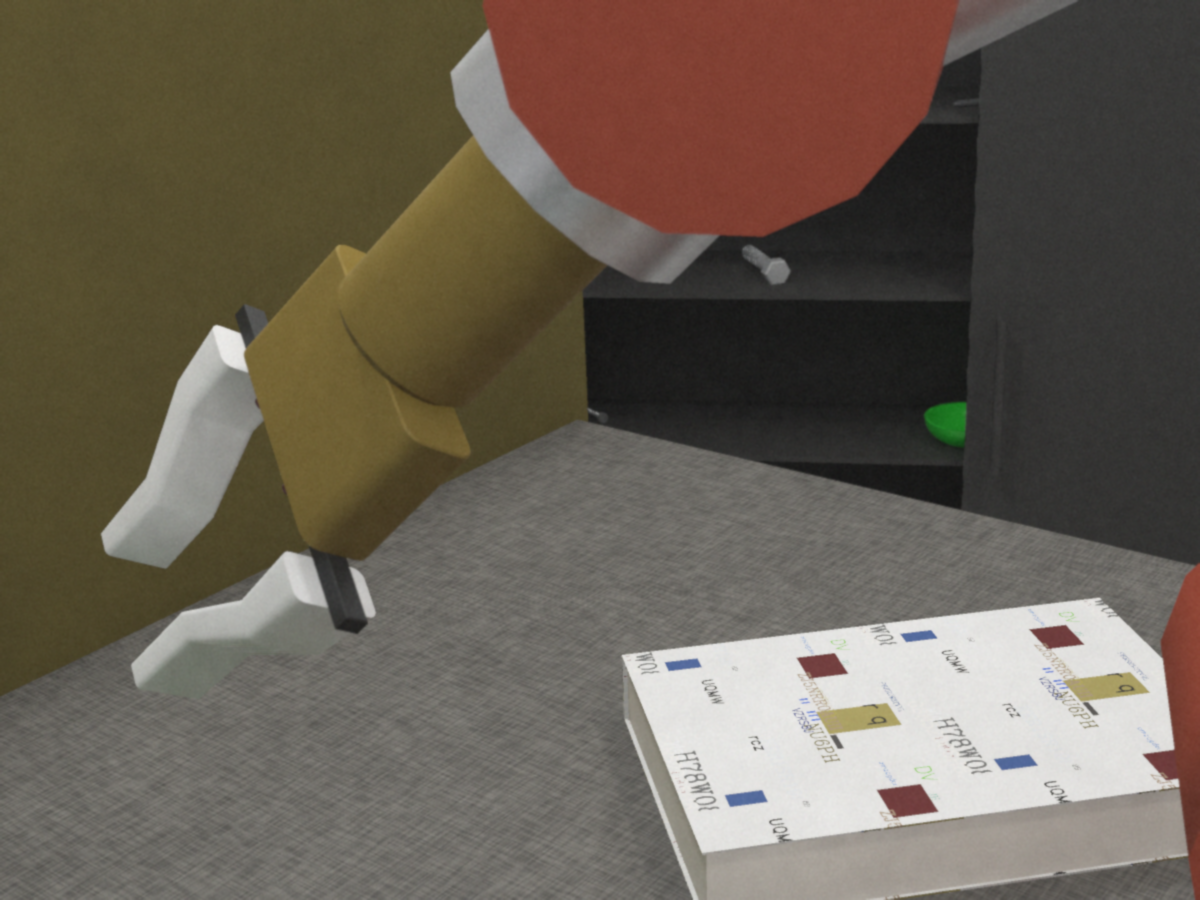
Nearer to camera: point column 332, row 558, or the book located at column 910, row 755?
Point column 332, row 558
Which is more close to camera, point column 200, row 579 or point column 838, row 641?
Point column 838, row 641
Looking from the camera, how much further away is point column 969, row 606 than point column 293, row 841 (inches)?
7.0 in
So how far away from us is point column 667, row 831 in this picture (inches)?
28.1 in
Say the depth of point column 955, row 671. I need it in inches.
30.0 in
